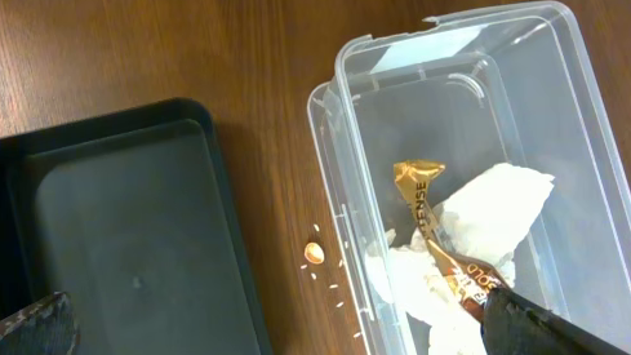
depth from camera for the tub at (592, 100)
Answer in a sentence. The distance between the lens and the tub at (592, 100) is 32.3 cm.
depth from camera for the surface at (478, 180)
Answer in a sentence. The distance between the lens and the surface at (478, 180) is 39.7 cm.
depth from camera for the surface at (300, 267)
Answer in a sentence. The distance between the lens and the surface at (300, 267) is 37.2 cm.
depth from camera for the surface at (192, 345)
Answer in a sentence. The distance between the lens and the surface at (192, 345) is 34.8 cm.
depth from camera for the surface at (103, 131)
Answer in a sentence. The distance between the lens and the surface at (103, 131) is 33.3 cm.
